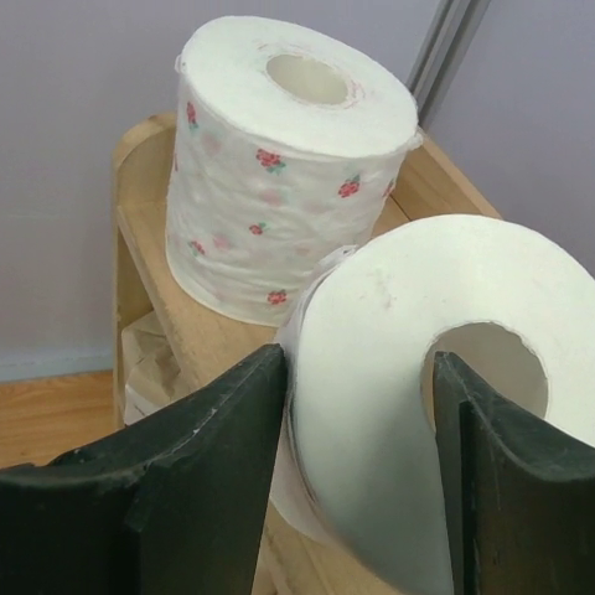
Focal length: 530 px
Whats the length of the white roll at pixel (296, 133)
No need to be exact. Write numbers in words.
fifteen centimetres

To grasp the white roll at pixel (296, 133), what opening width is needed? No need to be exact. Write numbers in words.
ten centimetres

